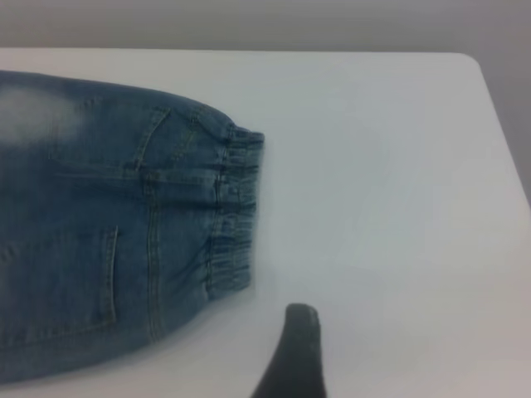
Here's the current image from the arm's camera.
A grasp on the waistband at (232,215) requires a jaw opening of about four centimetres.
